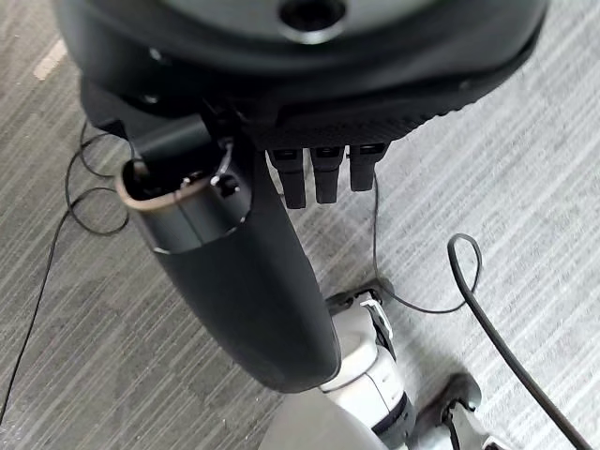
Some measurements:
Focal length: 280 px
* **range to the surface at 35,145:** 29.1 inches
* **the surface at 431,329 to the surface at 35,145 dist:** 42.4 inches
* **distance camera to the surface at 82,389:** 27.2 inches
* **depth at the surface at 136,58:** 1.8 inches
* **estimated depth of the surface at 125,228:** 27.0 inches
* **lens-to-surface at 466,136 distance:** 23.3 inches
